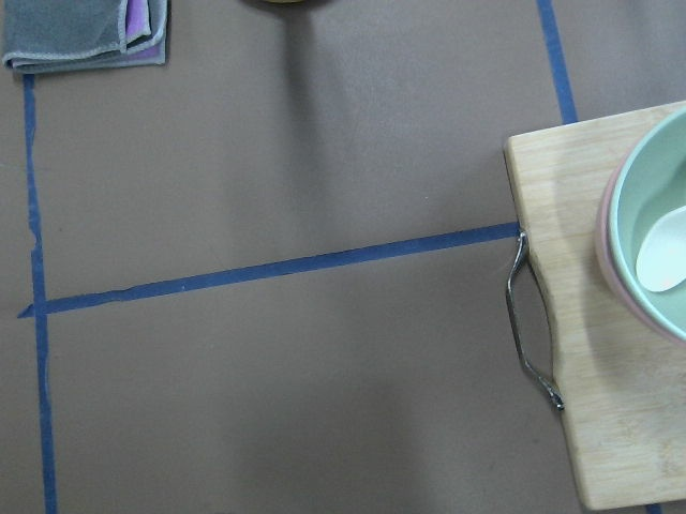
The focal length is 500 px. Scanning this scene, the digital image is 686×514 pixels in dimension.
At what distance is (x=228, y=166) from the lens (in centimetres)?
37.0

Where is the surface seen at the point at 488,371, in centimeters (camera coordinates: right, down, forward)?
(9.6, 7.7, 32.9)

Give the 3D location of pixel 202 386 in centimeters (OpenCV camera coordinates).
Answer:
(-10.1, 9.3, 35.2)

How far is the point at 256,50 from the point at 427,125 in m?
0.143

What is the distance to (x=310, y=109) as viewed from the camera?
0.367 m

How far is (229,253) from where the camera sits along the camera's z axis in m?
0.361

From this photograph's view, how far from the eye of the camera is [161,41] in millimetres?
383

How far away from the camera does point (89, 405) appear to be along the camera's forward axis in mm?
360

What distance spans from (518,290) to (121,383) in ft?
0.944

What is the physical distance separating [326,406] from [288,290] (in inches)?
3.31

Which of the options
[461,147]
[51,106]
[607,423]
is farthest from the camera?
[51,106]

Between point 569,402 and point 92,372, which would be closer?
point 569,402

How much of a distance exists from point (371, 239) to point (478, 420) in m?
0.141

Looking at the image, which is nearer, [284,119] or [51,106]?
[284,119]

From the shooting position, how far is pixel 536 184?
1.065 feet

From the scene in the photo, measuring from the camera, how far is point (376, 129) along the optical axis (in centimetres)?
35.9

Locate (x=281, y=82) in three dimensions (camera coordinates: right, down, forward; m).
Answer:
(-0.047, -0.130, 0.373)

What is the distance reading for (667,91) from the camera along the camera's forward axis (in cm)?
33.7

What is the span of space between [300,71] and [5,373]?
31.7cm

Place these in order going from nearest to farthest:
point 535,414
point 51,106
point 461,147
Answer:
point 535,414 → point 461,147 → point 51,106

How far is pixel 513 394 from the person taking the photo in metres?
0.326

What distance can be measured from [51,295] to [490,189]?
33.2 cm
